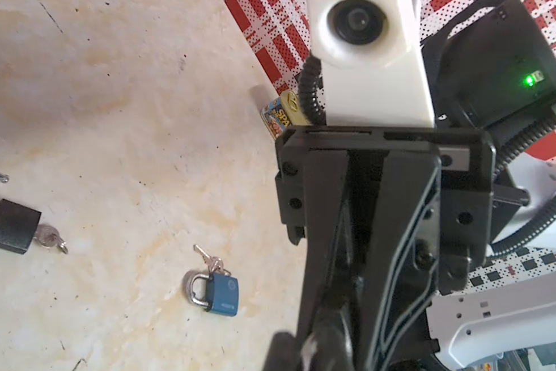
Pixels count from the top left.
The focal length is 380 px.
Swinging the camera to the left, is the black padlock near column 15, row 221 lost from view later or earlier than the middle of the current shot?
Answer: later
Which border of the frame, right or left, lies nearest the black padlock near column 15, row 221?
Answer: left
